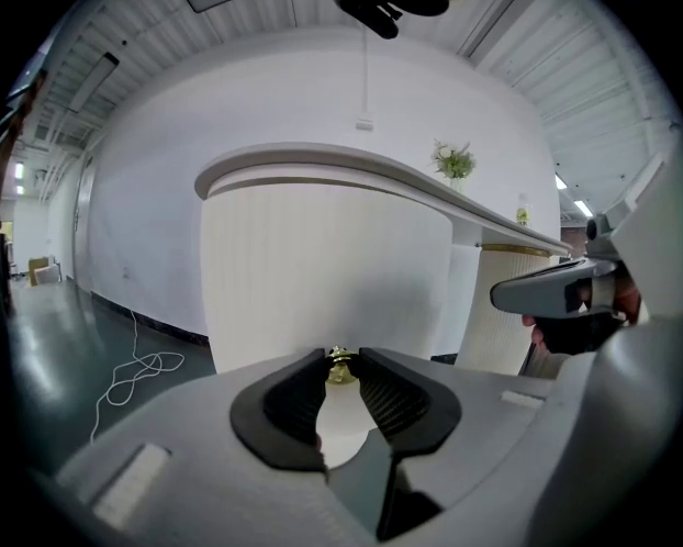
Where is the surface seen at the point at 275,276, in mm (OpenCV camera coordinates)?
(-43, 2, 103)

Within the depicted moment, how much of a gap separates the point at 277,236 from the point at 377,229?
0.065m

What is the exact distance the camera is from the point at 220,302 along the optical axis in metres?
0.112

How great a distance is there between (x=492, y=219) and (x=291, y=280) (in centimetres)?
37.3

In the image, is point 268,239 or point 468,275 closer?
point 268,239

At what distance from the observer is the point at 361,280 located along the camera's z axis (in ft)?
0.350

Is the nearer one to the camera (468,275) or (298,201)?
(298,201)

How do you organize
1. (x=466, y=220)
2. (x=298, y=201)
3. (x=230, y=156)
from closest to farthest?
(x=298, y=201) → (x=230, y=156) → (x=466, y=220)

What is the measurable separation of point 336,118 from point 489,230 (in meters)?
0.910

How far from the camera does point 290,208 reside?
0.326 ft

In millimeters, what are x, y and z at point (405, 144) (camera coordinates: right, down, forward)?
(341, -684, 711)

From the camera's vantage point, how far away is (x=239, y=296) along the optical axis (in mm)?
107

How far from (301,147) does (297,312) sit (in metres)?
0.144

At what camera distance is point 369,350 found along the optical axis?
0.094m

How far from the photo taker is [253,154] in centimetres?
13.0

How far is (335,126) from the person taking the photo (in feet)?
2.279

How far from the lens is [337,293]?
0.105 metres

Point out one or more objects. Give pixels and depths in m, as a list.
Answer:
- small brass knob (339, 369): 0.095 m
